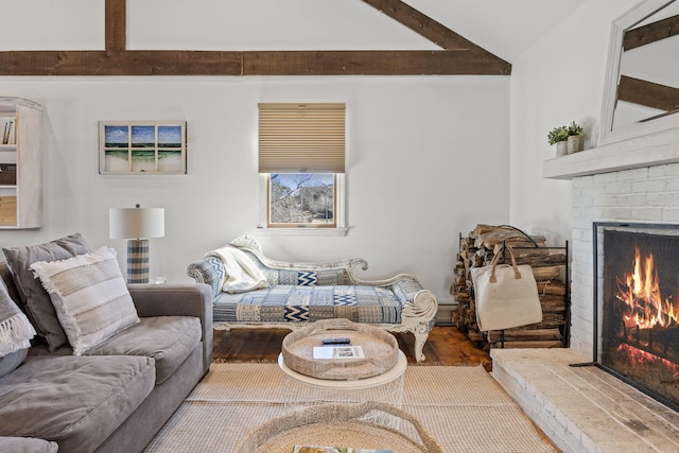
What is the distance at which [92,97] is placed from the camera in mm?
3949

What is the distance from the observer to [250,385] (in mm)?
2520

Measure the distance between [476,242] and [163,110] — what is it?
3.13 m

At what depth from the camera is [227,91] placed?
13.0 ft

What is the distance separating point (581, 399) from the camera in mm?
1915

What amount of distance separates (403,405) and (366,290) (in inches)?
50.6

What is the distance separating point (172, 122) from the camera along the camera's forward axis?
3924 millimetres

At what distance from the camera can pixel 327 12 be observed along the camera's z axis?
12.8ft

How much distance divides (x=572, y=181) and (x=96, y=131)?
4129 millimetres

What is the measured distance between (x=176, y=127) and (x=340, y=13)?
1.91 m

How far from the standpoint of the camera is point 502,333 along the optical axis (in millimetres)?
2857

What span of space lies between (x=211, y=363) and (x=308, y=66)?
2779 millimetres

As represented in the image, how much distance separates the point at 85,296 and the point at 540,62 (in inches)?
144

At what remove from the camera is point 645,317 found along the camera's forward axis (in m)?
2.01

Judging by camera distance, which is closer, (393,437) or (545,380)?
(393,437)

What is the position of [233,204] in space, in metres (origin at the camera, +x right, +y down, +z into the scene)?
(-1.02, -0.22, 3.96)

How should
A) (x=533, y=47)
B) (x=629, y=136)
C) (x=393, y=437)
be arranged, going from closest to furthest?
(x=393, y=437), (x=629, y=136), (x=533, y=47)

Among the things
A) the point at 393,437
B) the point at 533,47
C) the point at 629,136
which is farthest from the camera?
the point at 533,47

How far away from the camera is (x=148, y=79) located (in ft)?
13.0

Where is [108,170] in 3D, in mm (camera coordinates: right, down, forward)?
(-2225, -542, 3941)

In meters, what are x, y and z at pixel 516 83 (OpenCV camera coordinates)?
(1.66, -1.35, 3.85)

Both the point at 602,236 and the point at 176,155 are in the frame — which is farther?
the point at 176,155

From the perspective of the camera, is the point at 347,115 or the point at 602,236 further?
the point at 347,115
